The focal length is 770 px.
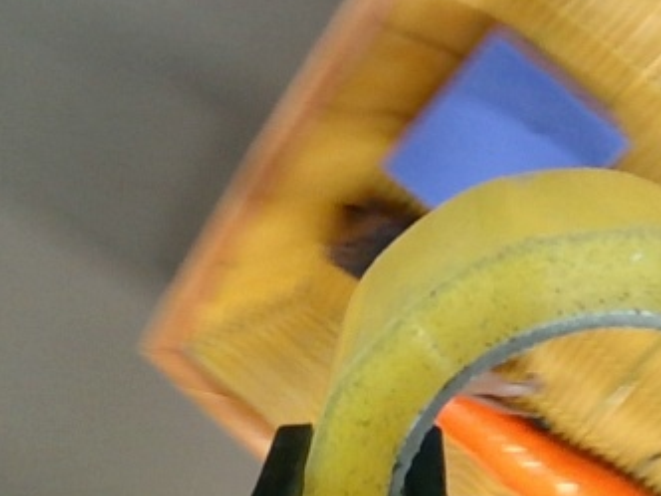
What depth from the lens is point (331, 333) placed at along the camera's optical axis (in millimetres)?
364

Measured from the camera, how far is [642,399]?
0.336 meters

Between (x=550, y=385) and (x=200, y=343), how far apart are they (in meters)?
0.156

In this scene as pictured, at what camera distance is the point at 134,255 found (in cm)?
40.1

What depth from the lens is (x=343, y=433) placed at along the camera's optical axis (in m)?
0.133

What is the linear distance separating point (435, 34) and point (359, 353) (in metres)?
0.187

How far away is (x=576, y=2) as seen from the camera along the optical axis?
27.9 centimetres

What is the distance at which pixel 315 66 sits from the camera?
261mm

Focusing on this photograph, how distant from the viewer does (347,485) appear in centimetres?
13.5

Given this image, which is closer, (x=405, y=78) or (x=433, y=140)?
(x=433, y=140)

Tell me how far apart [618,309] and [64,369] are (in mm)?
376

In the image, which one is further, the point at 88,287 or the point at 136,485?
the point at 136,485

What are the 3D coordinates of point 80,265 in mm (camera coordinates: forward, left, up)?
(414, 127, -8)

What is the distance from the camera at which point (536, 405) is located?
0.351m

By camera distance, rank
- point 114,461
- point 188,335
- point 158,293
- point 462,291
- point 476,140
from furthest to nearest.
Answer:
point 114,461
point 158,293
point 188,335
point 476,140
point 462,291

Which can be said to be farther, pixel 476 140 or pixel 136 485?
pixel 136 485

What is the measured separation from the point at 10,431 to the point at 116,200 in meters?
0.167

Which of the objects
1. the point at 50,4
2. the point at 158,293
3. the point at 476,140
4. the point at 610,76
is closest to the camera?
the point at 476,140

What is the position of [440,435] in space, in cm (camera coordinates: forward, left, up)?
(15.8, -2.3, -3.8)

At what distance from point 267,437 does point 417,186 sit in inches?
5.17

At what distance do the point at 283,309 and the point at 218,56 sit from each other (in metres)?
0.119

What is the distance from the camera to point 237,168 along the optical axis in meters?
0.365

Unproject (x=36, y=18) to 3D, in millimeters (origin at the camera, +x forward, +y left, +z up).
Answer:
(373, 139, 109)
